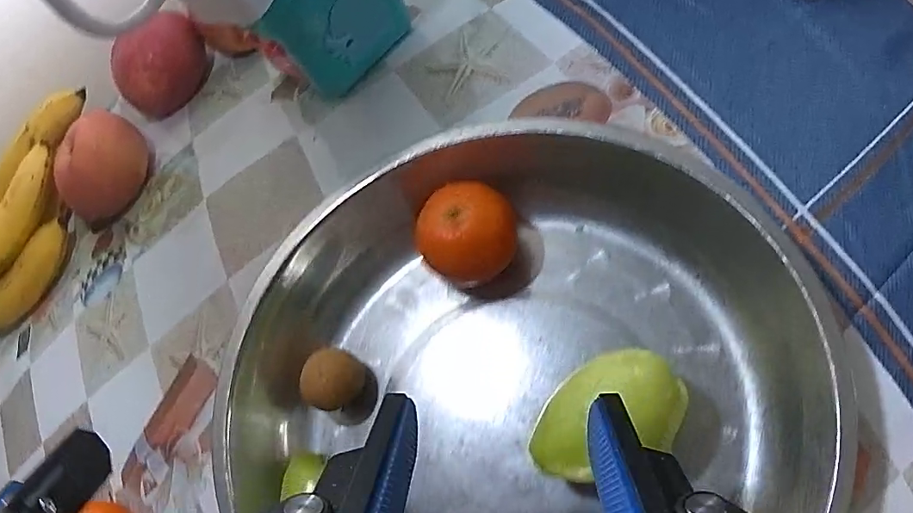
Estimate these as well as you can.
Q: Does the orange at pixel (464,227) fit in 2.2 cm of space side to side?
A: No.
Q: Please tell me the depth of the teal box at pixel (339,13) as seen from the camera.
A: 23.6 cm.
